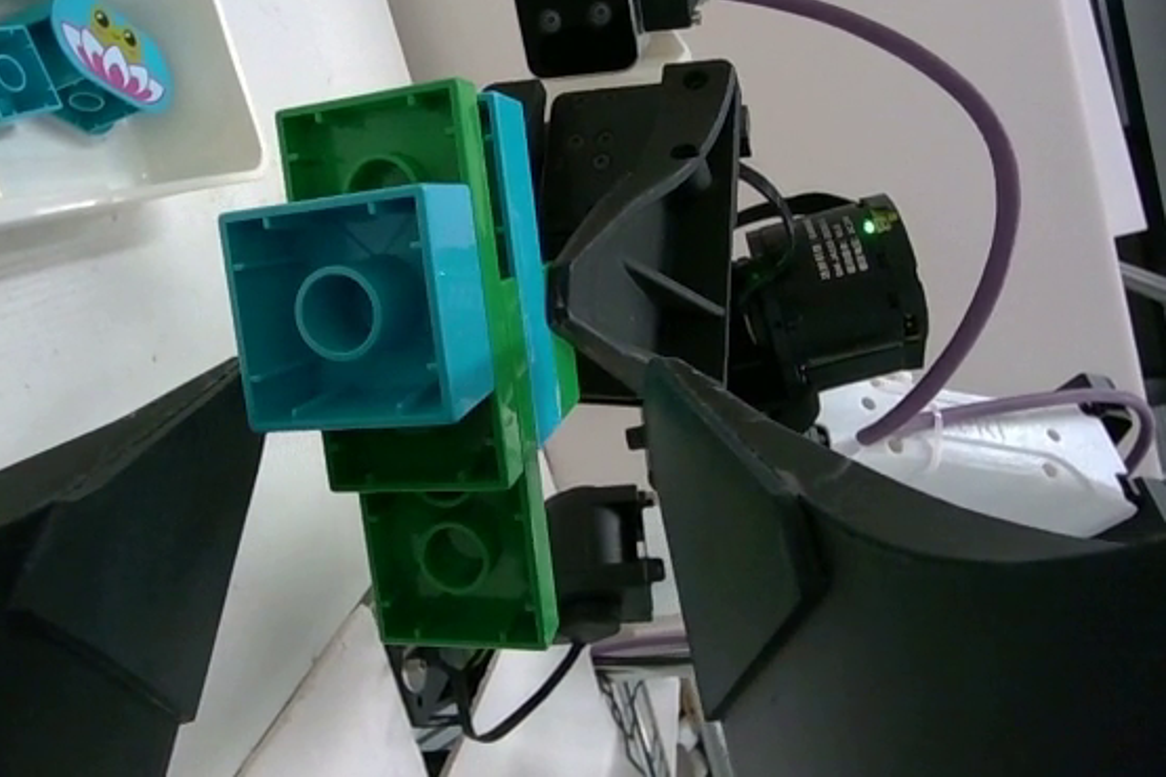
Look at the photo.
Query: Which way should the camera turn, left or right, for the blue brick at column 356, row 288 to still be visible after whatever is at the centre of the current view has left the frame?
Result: Left.
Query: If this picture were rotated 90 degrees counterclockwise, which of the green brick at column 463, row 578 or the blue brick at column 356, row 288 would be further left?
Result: The blue brick.
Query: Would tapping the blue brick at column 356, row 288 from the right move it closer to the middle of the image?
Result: No.
